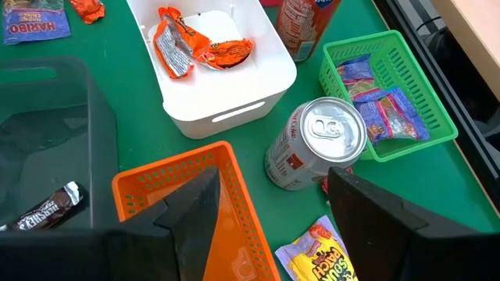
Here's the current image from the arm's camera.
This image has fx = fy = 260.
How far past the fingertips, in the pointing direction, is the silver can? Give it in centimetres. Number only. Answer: 7.6
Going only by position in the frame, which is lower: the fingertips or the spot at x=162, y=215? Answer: the spot at x=162, y=215
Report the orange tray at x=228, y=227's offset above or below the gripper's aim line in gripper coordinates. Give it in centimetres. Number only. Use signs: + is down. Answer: 13.0
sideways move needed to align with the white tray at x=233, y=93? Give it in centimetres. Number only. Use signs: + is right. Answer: -3.0
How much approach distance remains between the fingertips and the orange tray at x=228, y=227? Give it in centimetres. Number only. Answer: 13.0
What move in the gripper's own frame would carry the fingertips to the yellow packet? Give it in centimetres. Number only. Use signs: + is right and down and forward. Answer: (6.3, 14.5, 10.7)
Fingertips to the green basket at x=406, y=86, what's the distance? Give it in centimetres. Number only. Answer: 30.5
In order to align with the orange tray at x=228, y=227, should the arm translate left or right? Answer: left
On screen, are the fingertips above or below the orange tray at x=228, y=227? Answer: above
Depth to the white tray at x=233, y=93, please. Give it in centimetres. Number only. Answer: 32.9
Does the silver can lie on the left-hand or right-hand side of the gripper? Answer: right
